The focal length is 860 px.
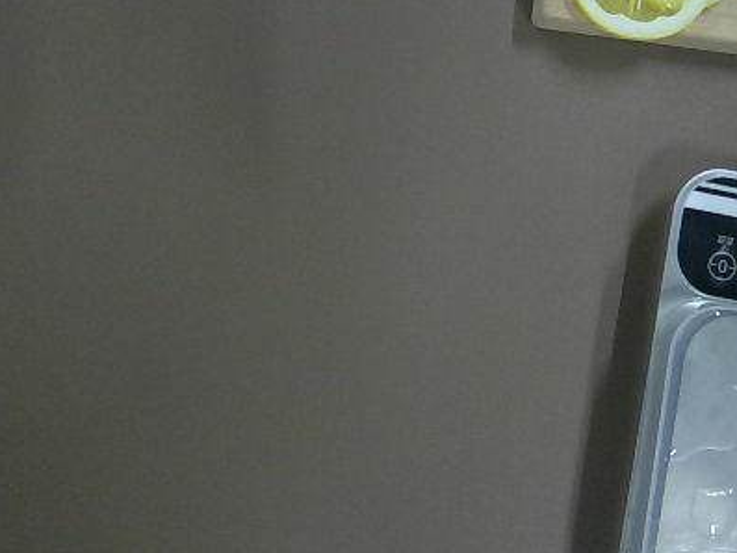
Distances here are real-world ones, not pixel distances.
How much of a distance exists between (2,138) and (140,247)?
66 millimetres

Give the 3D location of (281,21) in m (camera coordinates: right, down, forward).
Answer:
(-0.035, -0.102, 0.344)

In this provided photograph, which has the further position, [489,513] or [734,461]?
[489,513]

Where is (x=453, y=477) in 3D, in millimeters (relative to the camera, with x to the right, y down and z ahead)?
(35, 81, 354)

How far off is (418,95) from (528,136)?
48 mm

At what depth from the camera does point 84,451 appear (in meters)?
0.346

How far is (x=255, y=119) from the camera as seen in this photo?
34.5cm

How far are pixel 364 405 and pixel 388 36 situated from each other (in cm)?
15.0

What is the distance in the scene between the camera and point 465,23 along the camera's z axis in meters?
0.348

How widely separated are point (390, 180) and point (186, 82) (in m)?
0.089

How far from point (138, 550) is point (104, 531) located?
15 mm

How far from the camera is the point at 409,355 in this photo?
351 millimetres

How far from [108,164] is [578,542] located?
0.795ft

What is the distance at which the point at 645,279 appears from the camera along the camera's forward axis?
0.355 meters

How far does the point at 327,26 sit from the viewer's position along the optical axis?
345mm

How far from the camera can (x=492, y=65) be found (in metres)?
0.349

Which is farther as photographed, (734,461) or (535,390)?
(535,390)

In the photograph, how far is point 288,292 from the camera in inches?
13.70

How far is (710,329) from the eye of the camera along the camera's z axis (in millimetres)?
320

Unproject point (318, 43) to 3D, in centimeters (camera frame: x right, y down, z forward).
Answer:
(-2.0, -9.4, 34.5)

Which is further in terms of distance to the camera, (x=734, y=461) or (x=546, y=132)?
(x=546, y=132)
